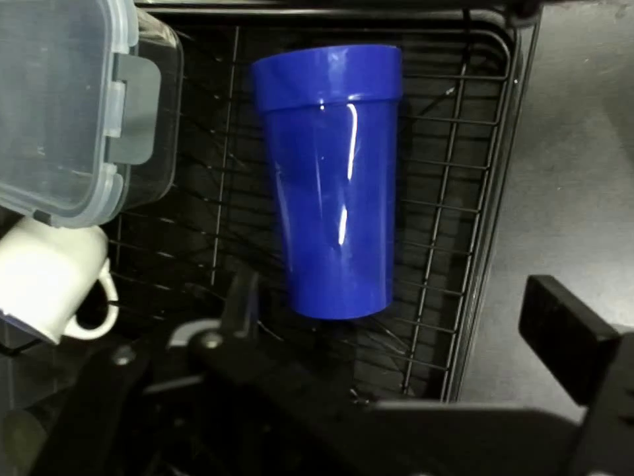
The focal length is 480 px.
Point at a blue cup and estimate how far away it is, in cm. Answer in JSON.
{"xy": [333, 185], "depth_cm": 27.4}
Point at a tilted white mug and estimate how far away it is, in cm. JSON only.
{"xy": [44, 271], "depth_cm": 38.3}
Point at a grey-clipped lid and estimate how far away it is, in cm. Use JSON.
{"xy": [36, 106], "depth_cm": 31.3}
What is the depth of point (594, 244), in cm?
32.6
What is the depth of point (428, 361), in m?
0.341
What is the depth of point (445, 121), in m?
0.309
